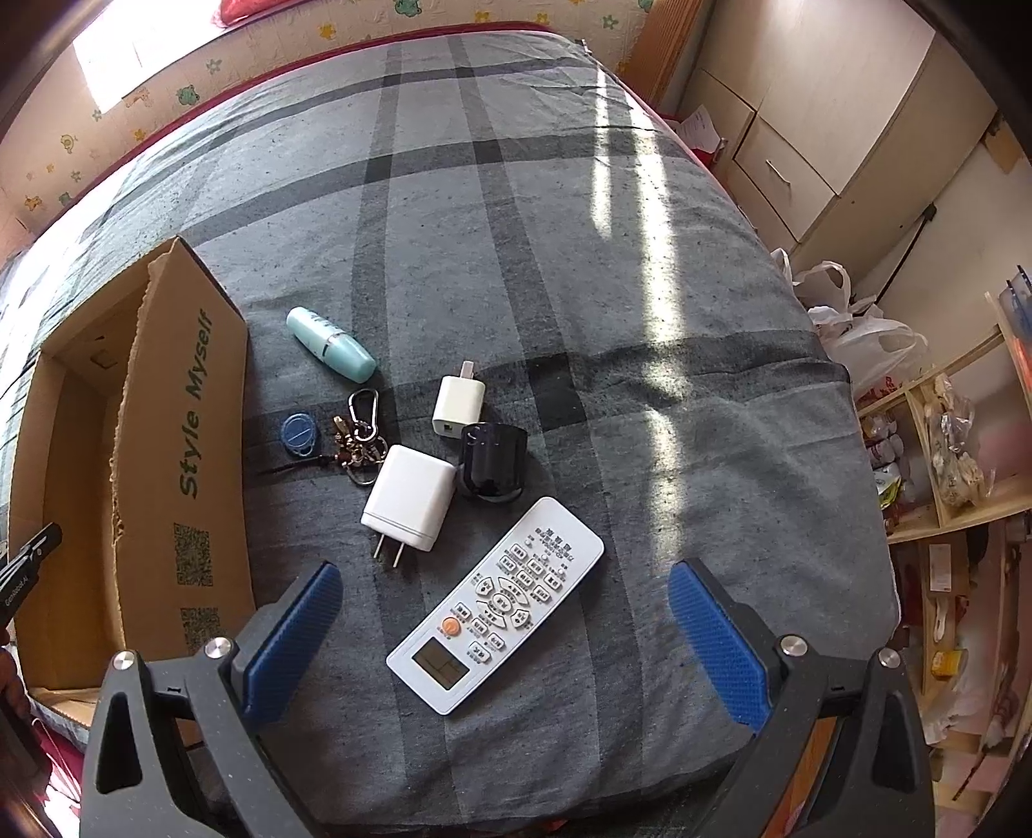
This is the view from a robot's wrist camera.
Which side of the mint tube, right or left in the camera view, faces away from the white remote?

Left

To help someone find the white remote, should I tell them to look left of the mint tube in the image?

No

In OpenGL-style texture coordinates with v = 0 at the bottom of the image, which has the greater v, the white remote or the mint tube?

The mint tube

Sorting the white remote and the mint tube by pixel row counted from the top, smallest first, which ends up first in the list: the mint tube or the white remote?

The mint tube

